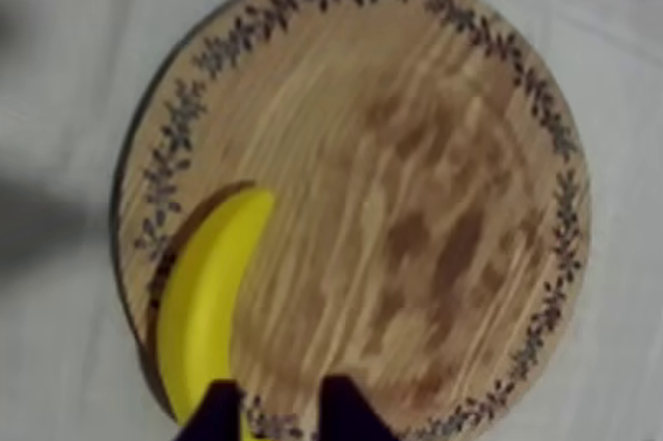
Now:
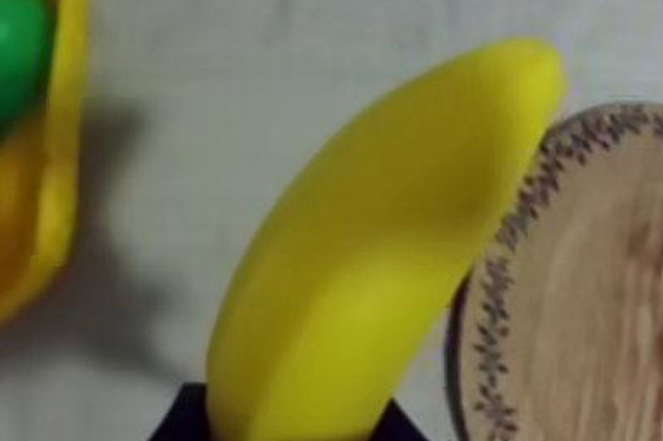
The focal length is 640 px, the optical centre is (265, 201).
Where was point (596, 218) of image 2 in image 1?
[331, 73]
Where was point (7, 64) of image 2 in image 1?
out of view
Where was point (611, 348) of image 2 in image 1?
[325, 224]
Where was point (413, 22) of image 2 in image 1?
out of view
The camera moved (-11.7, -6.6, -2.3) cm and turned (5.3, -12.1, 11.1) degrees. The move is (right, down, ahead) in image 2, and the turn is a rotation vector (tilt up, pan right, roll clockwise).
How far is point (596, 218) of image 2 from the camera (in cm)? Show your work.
Match in image 1: (331, 73)
Lens distortion: too large to triangulate
Depth by eye ≈ 38.4 cm
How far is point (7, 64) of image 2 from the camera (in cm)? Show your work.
Match in image 1: out of view, so can't triangulate
Depth by eye ≈ 31.8 cm
